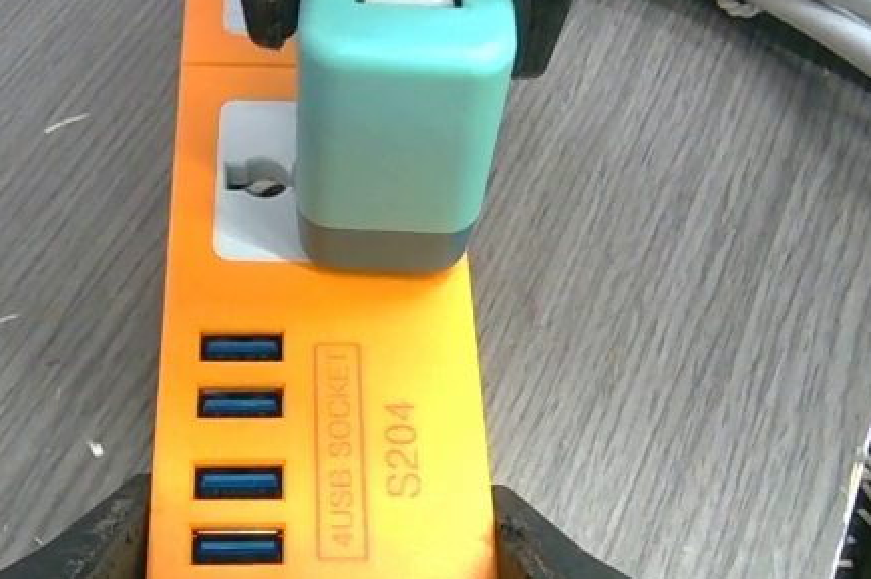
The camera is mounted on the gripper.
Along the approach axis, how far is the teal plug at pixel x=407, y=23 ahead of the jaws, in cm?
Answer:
1.4 centimeters
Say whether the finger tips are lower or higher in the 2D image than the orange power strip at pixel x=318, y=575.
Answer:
higher
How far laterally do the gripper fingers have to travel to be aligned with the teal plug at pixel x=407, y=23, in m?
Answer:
right 0.011 meters
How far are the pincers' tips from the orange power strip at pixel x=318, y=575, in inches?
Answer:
1.3 inches
